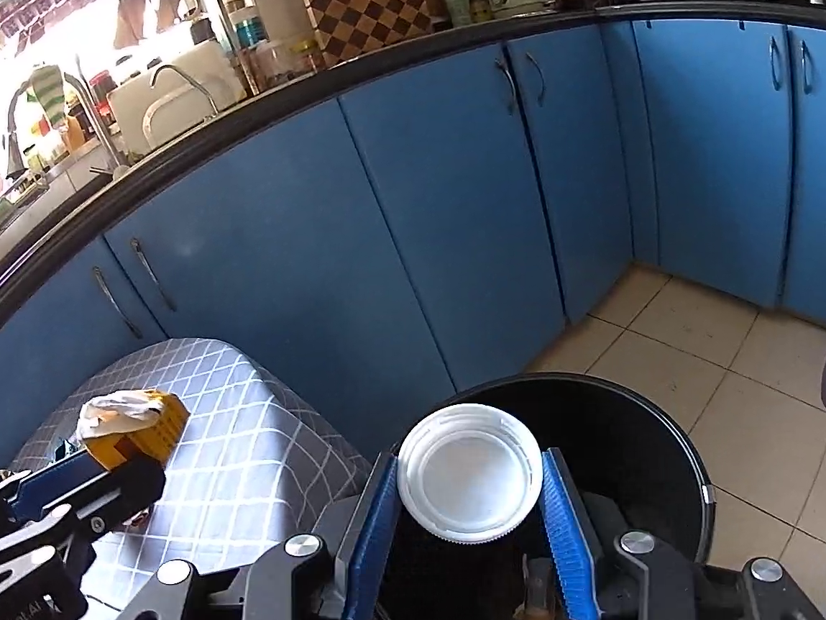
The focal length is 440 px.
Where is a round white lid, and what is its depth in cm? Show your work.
Position in the image: (467, 462)
Edge pixels: (470, 403), (470, 542)
Size in pixels = 542 - 403 = 139 px
Actual size: about 4.1 cm
Distance from the camera = focal length * actual size / size in pixels = 440 * 4.1 / 139 = 13.0 cm
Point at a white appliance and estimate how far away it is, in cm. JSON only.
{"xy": [208, 63], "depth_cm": 72.0}
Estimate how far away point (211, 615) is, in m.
0.062
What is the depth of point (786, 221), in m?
0.799
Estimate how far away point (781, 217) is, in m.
0.805
